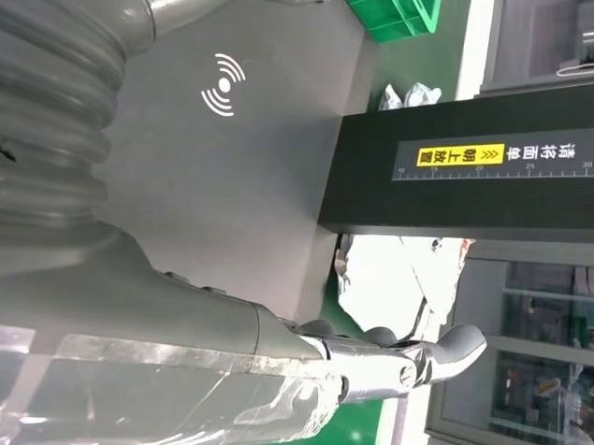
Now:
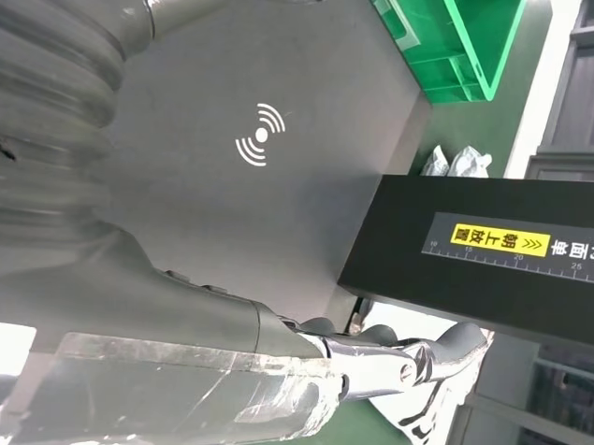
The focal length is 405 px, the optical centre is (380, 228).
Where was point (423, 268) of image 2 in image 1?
[395, 194]
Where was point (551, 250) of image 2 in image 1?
[507, 156]
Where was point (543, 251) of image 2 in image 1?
[500, 159]
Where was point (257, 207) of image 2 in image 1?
[232, 156]
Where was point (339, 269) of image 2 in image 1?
[317, 209]
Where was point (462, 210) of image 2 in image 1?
[422, 136]
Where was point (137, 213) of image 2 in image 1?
[122, 170]
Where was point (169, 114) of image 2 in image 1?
[133, 70]
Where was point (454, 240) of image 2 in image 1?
[419, 164]
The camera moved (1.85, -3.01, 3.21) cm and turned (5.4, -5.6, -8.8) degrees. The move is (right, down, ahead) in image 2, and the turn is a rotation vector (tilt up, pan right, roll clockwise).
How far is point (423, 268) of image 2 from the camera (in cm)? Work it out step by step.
Same point in image 1: (395, 194)
Lens distortion: small
With the camera's turn undone = (395, 194) rotated by (-5.4, 5.6, 8.8) degrees = (437, 238)
Shift in y = 238 - 268 = -30 px
Pixels from centre = 238 - 228 = 10 px
Depth = (focal length · move down - pixels from centre · move ahead) / shift = (405 · (-3.01) - 10 · 3.21) / (-30) = (-1219.05 - 32.1) / (-30) = -1251.15 / (-30) = 41.7 cm
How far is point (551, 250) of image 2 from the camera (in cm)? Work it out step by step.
Same point in image 1: (507, 156)
Lens distortion: small
With the camera's turn undone = (507, 156) rotated by (-5.4, 5.6, 8.8) degrees = (557, 217)
Shift in y = 217 - 250 = -33 px
Pixels from centre = 217 - 228 = -11 px
Depth = (focal length · move down - pixels from centre · move ahead) / shift = (405 · (-3.01) - (-11) · 3.21) / (-33) = (-1219.05 - (-35.31)) / (-33) = -1183.74 / (-33) = 35.9 cm
